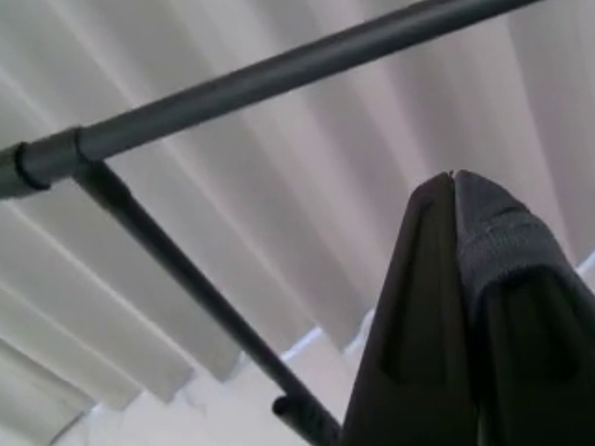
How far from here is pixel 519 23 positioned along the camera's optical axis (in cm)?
101.1

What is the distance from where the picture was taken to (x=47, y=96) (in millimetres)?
1180

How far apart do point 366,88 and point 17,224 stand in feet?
2.616

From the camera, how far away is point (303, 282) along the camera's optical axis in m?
1.528

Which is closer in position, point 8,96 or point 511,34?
point 511,34

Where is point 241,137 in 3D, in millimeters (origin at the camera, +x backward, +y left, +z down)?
(-1247, 105, -171)

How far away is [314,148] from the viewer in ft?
4.105

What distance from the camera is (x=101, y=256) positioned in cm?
145.5

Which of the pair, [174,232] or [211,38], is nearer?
[211,38]

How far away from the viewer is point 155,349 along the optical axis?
1.720 m

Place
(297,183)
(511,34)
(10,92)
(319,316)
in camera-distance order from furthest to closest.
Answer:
1. (319,316)
2. (297,183)
3. (10,92)
4. (511,34)

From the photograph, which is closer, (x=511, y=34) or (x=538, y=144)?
(x=511, y=34)

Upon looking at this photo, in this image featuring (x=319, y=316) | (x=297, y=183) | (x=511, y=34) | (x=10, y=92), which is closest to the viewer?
(x=511, y=34)

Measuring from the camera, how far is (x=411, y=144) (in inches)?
47.65

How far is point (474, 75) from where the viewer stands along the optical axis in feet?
3.677

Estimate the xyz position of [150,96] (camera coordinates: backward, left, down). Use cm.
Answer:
(-115.1, 25.8, -22.9)

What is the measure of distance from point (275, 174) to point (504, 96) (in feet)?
1.660

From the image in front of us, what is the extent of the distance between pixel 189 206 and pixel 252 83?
1063 mm

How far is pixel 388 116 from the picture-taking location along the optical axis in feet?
3.867

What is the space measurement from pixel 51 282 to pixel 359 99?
84.4 cm

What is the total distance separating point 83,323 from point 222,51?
836mm

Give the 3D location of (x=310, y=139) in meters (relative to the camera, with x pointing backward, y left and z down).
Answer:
(-1.235, -0.032, -0.169)

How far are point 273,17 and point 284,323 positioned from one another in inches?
35.19
